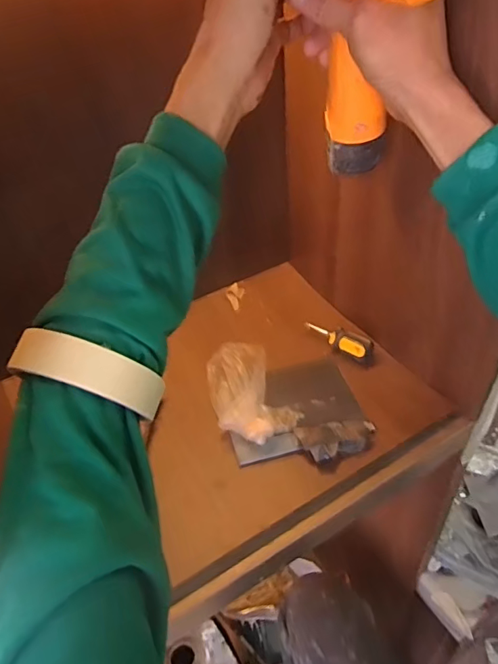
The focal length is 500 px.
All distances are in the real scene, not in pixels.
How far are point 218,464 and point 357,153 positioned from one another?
1.018 ft

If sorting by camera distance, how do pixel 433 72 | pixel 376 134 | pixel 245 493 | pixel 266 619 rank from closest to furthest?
pixel 433 72
pixel 376 134
pixel 245 493
pixel 266 619

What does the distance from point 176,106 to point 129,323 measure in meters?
0.140

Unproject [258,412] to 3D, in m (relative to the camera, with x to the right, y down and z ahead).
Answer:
(0.009, 0.080, 0.499)

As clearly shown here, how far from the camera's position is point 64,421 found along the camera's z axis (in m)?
0.265

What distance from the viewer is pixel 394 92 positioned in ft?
1.116

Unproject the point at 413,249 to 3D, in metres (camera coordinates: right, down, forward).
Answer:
(0.158, -0.079, 0.482)

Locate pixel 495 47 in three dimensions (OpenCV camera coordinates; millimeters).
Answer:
(166, -192, 338)

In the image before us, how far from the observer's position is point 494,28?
0.333 m

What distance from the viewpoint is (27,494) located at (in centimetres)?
24.6

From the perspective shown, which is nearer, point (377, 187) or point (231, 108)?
point (231, 108)

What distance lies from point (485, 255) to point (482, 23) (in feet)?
0.514

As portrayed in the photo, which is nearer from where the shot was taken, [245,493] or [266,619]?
[245,493]

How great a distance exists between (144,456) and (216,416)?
0.227 meters

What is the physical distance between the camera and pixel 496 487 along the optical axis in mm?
844

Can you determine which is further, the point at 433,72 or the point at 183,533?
the point at 183,533

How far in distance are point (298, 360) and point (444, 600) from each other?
1.483ft

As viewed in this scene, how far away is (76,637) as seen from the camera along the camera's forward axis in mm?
212

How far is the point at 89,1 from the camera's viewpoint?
41.5 cm

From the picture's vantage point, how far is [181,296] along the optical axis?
12.95 inches

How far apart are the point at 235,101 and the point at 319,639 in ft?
2.177

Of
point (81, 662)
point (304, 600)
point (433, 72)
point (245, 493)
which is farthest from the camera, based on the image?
point (304, 600)

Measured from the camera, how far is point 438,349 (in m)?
0.507
